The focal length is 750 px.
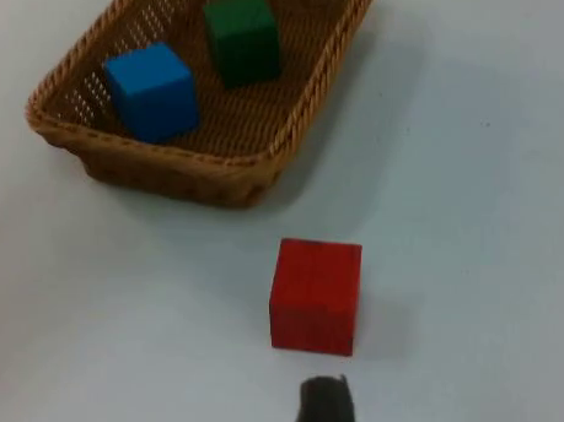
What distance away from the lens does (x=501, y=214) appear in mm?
524

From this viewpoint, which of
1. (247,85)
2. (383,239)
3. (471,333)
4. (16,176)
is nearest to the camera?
(471,333)

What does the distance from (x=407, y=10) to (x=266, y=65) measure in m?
0.170

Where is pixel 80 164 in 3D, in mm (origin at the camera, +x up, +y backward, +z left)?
(35, -572, 154)

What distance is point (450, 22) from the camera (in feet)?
2.235

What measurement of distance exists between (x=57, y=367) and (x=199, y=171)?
0.149 meters

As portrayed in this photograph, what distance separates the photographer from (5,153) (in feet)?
1.914

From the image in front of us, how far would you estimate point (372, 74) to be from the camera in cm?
63.6

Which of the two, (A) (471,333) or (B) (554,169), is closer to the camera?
(A) (471,333)

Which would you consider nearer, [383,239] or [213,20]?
[383,239]

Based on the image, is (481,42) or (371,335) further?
(481,42)

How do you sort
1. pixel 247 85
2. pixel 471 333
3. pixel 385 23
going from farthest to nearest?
pixel 385 23 > pixel 247 85 > pixel 471 333

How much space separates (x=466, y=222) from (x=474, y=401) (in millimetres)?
137

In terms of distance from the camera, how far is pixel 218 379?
442 millimetres

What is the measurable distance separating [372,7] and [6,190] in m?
0.367

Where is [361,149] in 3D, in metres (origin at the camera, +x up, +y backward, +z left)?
(0.047, -0.574, -0.061)

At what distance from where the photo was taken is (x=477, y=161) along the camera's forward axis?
1.838 feet

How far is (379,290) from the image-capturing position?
483 millimetres

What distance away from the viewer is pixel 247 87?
2.008 ft

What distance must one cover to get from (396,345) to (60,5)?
480 millimetres

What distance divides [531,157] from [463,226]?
0.088 meters

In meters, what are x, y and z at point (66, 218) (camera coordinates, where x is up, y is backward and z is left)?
(-0.006, -0.535, 0.154)

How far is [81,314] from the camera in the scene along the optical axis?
0.478m
